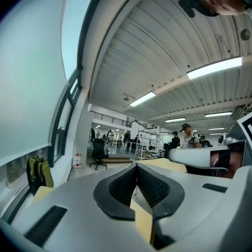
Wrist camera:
is the surface at column 134, row 85 closer than 1.1m to the camera
Yes or no?
no
Which lies at the greater depth: the surface at column 87, row 93 or the surface at column 71, row 153?
surface at column 87, row 93
what's the real distance the surface at column 84, row 119 to the surface at column 203, row 94
Give it in m. No need to be exact. Number only.
3.9
How far is the surface at column 143, row 93 away from the surface at column 71, row 153? Give it in m. No need to be exact. Number only.
3.0
